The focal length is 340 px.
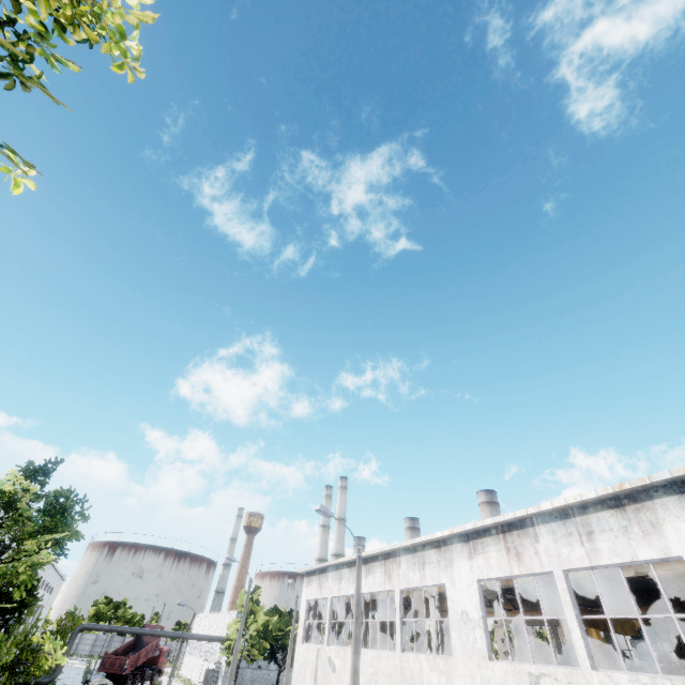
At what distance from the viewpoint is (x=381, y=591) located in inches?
797

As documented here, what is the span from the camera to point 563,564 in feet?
40.4

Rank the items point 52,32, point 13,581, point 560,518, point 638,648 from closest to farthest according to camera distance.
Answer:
point 52,32, point 13,581, point 560,518, point 638,648

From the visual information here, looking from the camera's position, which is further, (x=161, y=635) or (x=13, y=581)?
(x=161, y=635)

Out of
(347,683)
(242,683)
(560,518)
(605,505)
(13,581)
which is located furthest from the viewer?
(242,683)

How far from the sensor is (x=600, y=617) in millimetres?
10977

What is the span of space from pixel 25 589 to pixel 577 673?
1703 centimetres

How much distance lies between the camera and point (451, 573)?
53.6 ft

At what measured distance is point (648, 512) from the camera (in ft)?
35.5

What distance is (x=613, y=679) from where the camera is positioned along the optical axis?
10062mm

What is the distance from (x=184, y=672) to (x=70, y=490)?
2573 inches

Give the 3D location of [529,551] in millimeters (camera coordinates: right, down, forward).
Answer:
(7387, 8276, 13547)

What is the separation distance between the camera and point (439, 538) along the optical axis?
17.6 m

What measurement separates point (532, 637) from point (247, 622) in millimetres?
29906

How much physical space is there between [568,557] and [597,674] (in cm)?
307

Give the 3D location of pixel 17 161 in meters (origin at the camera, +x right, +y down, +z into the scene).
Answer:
(-2.10, -1.17, 2.21)

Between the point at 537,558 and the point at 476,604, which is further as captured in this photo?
the point at 476,604

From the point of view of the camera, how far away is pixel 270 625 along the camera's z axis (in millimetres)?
38031

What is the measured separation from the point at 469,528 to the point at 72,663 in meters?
83.6

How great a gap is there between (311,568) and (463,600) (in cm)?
1599

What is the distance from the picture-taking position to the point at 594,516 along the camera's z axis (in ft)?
39.5

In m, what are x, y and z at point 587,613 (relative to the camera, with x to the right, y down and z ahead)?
(10.96, 12.16, 15.35)

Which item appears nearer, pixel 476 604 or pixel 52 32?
pixel 52 32
